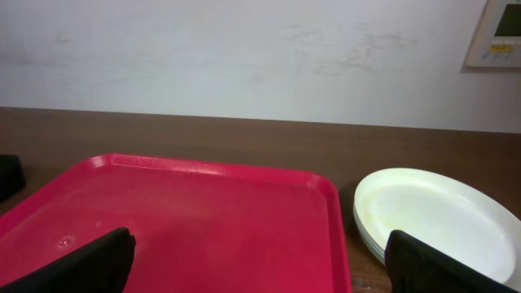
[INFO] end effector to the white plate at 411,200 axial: 22.2 centimeters
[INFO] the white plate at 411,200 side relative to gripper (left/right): Right
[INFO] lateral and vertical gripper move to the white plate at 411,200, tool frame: 20.6 centimeters to the right; 14.4 centimeters down
